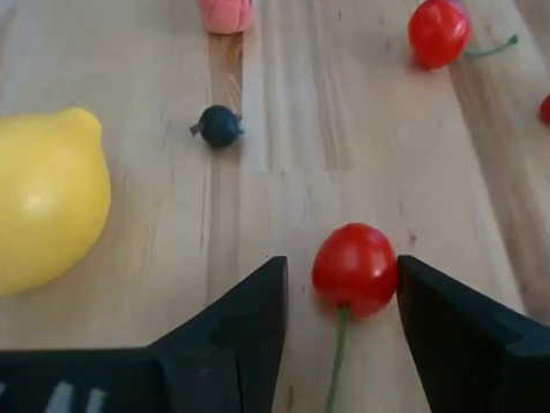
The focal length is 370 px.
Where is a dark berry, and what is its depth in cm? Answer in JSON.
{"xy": [219, 126], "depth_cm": 13.0}
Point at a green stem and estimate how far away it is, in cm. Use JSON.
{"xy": [339, 353], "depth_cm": 10.5}
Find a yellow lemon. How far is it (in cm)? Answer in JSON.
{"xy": [13, 207], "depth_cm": 8.9}
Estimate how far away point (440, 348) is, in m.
0.077
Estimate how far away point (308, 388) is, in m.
0.102
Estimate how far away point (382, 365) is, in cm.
10.5
